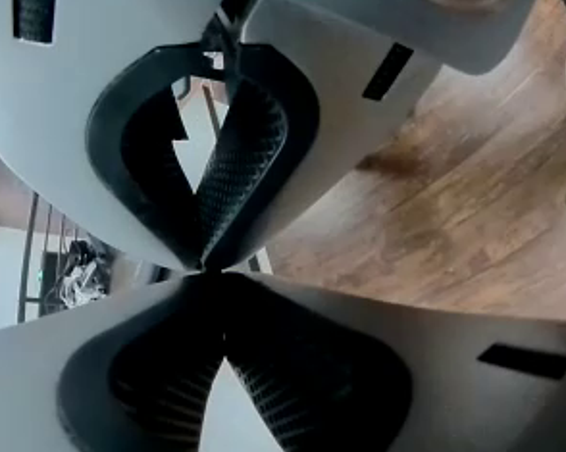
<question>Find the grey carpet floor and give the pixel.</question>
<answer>Can't see any grey carpet floor.</answer>
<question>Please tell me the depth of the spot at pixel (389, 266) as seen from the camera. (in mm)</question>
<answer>1125 mm.</answer>
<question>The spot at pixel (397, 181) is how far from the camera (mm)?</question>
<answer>1099 mm.</answer>
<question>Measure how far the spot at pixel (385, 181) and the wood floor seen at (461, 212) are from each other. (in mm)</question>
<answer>295 mm.</answer>
